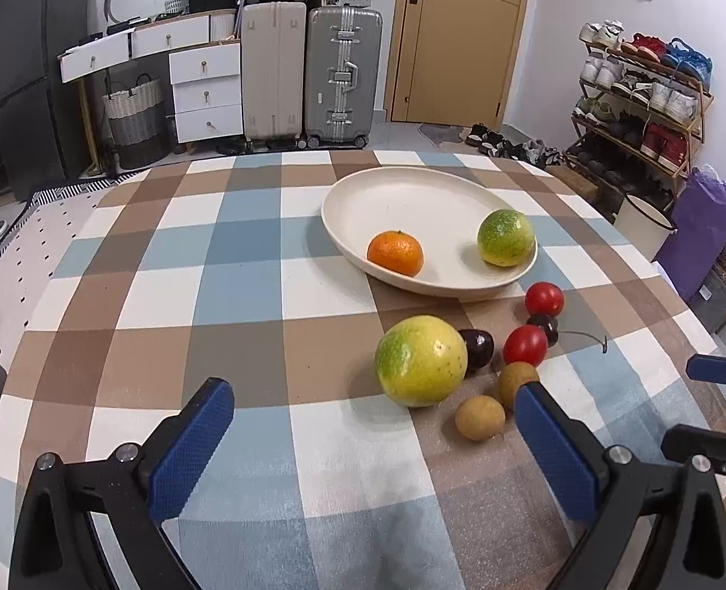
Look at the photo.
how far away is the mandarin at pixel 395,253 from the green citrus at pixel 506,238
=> Approximately 4.7 in.
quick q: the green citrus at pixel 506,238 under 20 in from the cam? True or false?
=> true
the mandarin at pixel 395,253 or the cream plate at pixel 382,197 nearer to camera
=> I'd say the mandarin.
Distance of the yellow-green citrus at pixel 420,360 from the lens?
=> 7.9 in from the camera.
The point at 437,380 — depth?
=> 7.8 in.
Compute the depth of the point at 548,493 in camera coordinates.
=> Roughly 7.1 in.
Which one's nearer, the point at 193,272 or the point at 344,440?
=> The point at 344,440 is nearer the lens.
